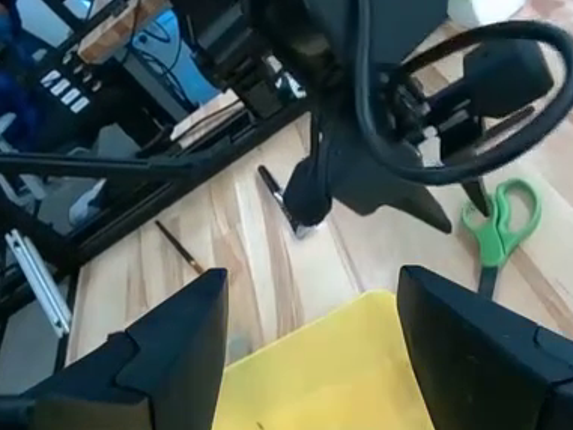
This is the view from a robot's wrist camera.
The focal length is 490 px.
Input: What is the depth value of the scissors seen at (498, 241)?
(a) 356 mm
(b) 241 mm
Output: a
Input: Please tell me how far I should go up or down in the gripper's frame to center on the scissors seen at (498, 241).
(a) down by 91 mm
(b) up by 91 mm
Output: a
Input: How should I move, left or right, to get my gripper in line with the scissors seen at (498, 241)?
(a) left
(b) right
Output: b
